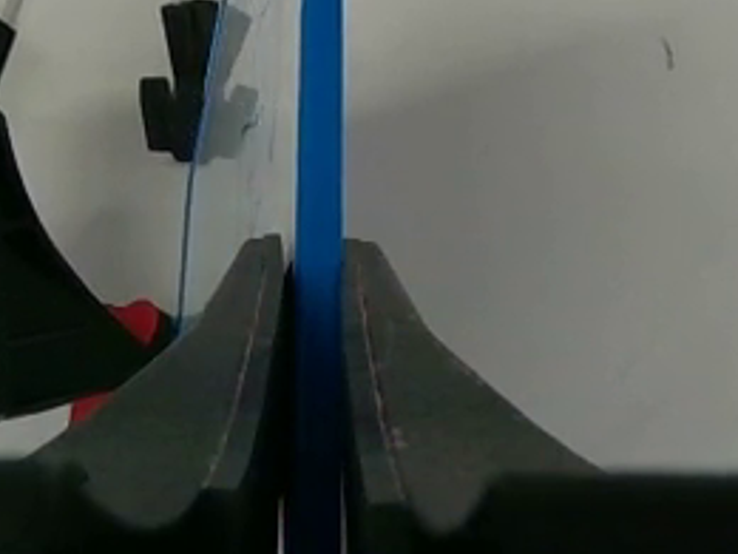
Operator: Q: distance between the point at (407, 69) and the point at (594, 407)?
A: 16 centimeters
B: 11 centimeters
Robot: A
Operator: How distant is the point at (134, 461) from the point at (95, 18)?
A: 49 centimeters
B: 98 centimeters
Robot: A
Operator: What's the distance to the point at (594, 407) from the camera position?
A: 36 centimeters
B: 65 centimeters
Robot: A
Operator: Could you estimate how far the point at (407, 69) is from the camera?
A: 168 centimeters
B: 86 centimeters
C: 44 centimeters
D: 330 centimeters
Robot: C
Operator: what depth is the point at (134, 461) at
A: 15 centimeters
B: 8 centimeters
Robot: B
